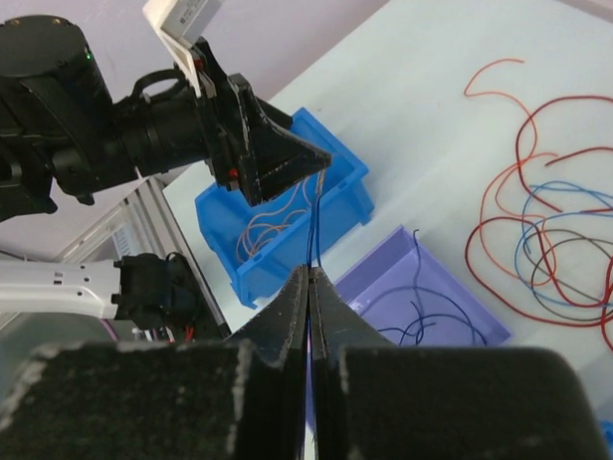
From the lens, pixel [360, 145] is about 618 millimetres away.
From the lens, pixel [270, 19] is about 678 millimetres away.
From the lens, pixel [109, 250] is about 748 millimetres away.
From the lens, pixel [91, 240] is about 784 millimetres away.
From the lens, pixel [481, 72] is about 584 millimetres away.
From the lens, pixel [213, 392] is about 32 millimetres away.
